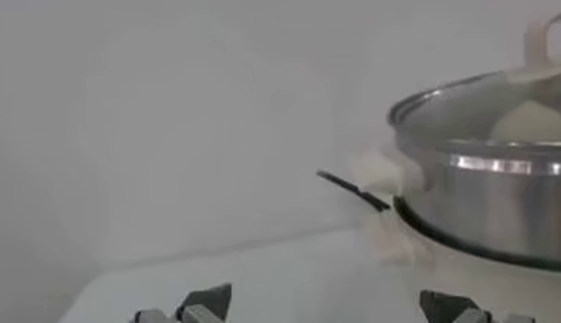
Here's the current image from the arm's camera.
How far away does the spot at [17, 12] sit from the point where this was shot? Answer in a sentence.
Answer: The z-distance from the camera to the spot at [17, 12] is 61.4 cm.
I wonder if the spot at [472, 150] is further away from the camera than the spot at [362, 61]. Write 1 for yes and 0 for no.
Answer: 0
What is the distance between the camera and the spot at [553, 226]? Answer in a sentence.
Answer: Looking through the camera, the spot at [553, 226] is about 24.3 cm away.
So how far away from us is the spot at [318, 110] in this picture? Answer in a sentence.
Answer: The camera's distance to the spot at [318, 110] comes out to 64.1 cm.
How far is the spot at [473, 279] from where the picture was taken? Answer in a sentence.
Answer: The camera is separated from the spot at [473, 279] by 29.0 cm.
